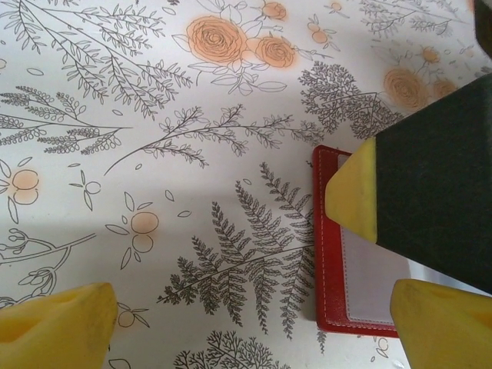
measured fingertip distance to the red card holder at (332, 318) (m) ... 0.07
